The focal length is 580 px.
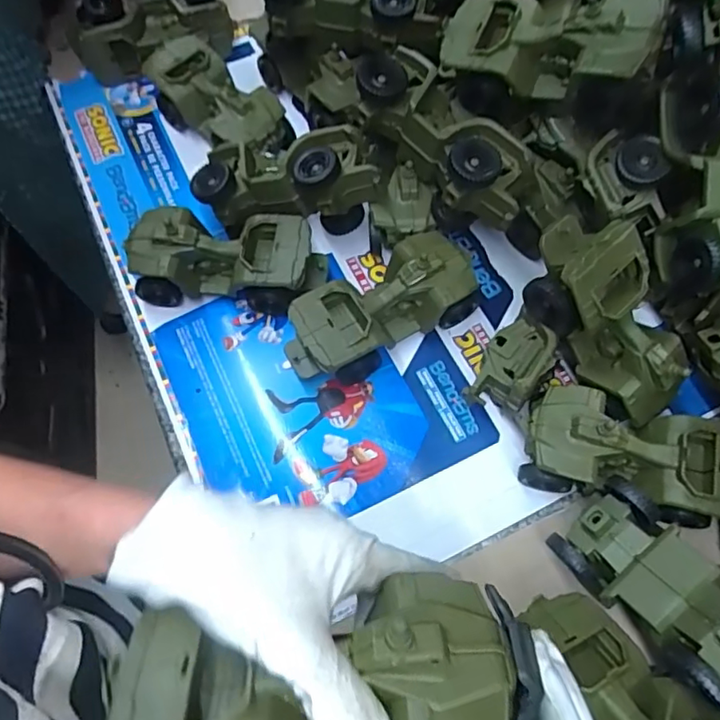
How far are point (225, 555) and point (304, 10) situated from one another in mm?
548

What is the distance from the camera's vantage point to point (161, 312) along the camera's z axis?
1.930 ft

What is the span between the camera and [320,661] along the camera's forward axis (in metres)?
0.241

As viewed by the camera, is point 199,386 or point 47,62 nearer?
point 199,386

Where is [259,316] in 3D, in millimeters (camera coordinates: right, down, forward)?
(-102, -44, 585)

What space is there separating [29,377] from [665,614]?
3.440 feet

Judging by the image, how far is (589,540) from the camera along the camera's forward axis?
0.448m

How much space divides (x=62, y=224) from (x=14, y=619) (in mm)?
735

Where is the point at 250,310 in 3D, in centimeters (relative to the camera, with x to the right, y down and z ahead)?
(-11.2, -5.1, 58.9)

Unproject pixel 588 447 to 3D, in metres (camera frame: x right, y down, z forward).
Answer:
(0.182, 0.070, 0.459)

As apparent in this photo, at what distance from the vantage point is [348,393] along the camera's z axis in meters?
0.555

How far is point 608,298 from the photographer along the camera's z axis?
46.6cm

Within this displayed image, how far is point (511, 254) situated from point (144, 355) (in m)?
0.392

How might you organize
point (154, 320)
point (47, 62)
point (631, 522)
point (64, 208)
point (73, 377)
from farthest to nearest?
point (73, 377)
point (64, 208)
point (47, 62)
point (154, 320)
point (631, 522)

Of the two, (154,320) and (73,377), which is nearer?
(154,320)

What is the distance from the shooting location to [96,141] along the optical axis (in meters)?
0.686

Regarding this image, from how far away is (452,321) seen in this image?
0.570m

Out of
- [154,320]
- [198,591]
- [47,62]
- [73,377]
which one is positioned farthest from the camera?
[73,377]

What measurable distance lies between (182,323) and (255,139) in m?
0.208

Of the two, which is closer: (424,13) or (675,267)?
(675,267)

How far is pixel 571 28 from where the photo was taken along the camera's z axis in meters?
0.450

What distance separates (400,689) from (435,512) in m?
0.269

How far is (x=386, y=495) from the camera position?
0.516 metres
